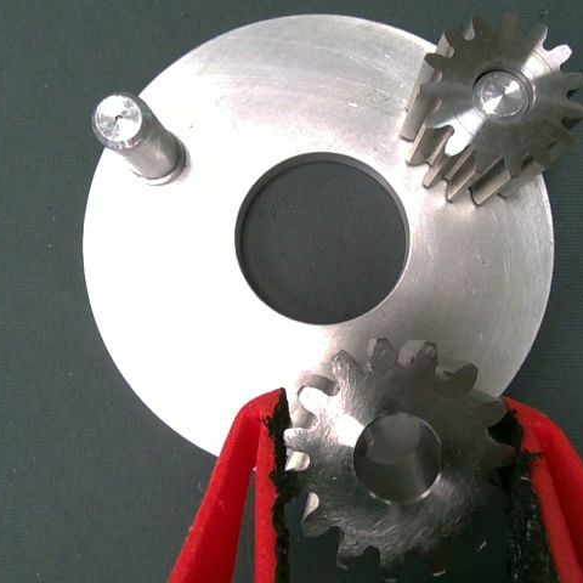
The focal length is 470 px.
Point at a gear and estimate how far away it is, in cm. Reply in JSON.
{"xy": [491, 112], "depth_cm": 10.9}
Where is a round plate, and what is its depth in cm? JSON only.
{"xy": [281, 91], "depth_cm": 13.5}
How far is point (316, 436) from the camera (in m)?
0.080
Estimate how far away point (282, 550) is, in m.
0.068
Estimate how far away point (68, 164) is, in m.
0.138
